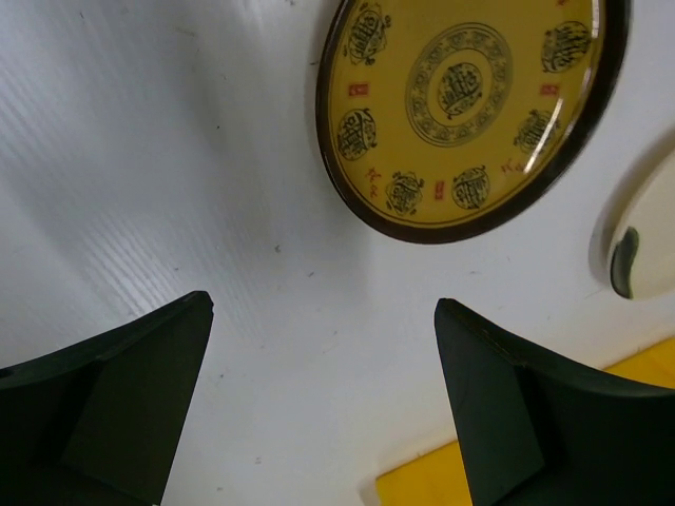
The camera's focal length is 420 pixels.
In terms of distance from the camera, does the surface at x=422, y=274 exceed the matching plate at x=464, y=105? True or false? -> True
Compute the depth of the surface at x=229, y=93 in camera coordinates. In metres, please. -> About 0.164 metres
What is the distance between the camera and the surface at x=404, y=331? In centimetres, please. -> About 27.9 centimetres
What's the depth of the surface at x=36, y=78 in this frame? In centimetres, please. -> About 14.2 centimetres
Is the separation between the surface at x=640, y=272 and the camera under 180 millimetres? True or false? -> False
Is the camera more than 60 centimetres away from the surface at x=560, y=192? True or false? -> False
